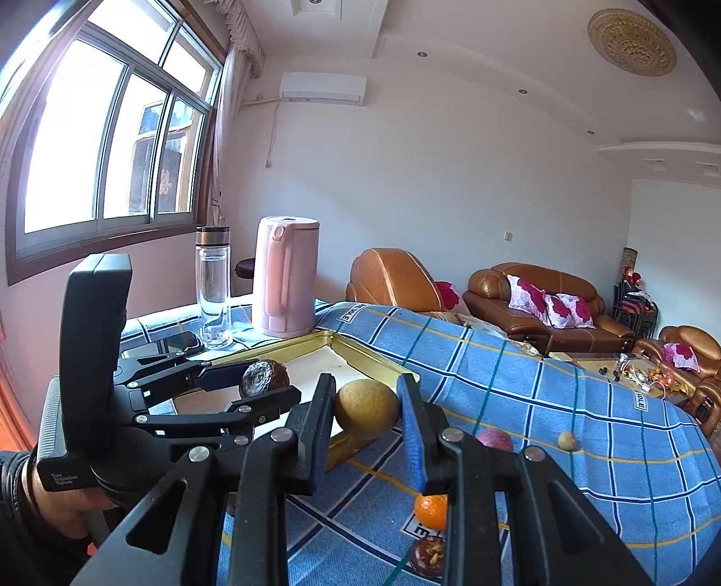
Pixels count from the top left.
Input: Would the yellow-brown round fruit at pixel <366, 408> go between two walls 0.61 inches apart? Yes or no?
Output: No.
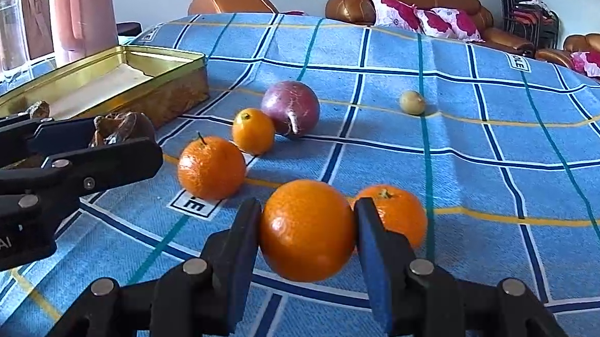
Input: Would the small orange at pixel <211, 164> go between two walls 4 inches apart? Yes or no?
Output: Yes.
